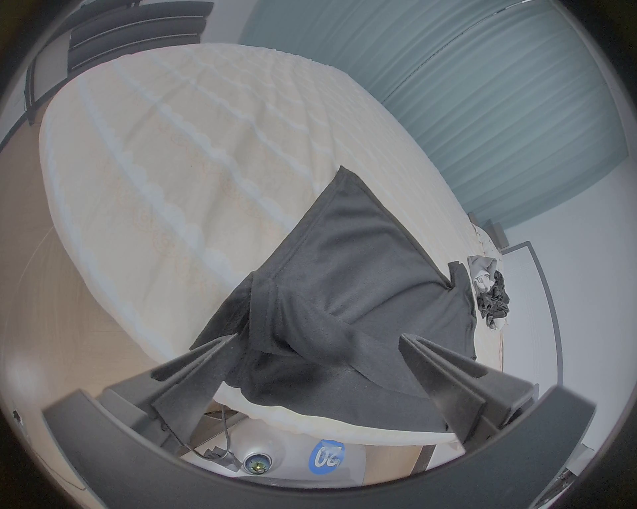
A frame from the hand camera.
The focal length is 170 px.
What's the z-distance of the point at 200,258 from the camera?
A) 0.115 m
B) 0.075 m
A
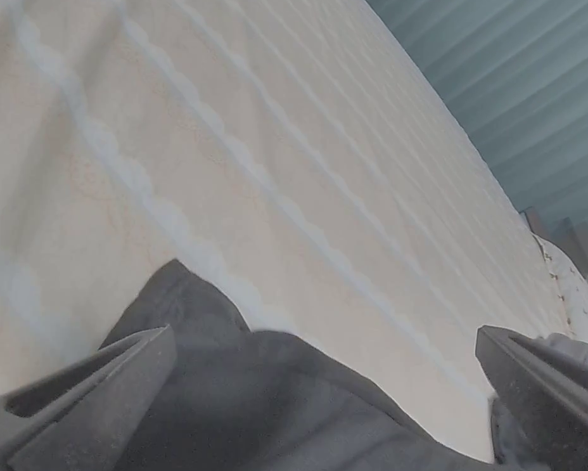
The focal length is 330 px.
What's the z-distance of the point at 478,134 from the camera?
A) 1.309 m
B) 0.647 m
A
